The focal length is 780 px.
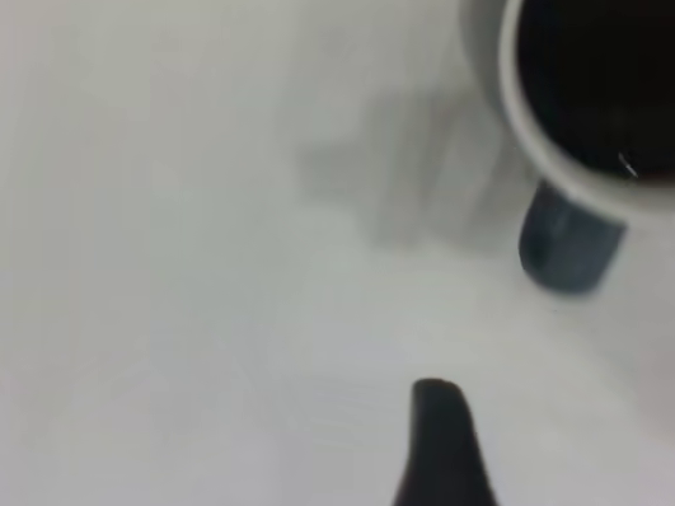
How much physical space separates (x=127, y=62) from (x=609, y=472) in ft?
0.85

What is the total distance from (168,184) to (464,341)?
5.48 inches

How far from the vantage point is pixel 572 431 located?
1.087ft

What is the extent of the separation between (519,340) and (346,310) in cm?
7.2

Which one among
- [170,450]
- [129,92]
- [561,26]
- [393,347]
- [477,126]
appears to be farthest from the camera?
[170,450]

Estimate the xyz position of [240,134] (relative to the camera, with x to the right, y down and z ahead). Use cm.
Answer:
(-3.8, -4.7, 30.7)

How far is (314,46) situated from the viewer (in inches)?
11.34

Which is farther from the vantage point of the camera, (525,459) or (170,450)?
(170,450)

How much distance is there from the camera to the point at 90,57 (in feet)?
1.01

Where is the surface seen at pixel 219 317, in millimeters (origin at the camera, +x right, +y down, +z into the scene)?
(-52, 28, 343)

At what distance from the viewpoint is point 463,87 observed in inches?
11.16

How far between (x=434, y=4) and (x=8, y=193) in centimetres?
19.8

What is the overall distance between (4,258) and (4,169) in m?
0.04

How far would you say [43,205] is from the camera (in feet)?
1.11

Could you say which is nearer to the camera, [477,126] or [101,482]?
[477,126]

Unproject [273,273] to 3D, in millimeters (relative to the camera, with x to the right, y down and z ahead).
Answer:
(-27, 9, 329)

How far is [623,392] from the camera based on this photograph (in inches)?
12.59

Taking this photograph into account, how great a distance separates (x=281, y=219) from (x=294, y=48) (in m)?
0.07

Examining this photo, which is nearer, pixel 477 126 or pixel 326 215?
pixel 477 126

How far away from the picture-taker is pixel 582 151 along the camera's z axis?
0.27m

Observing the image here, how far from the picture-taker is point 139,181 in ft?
1.06

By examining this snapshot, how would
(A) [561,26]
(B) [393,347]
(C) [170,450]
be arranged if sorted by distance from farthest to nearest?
(C) [170,450], (B) [393,347], (A) [561,26]

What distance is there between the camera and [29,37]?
12.14 inches
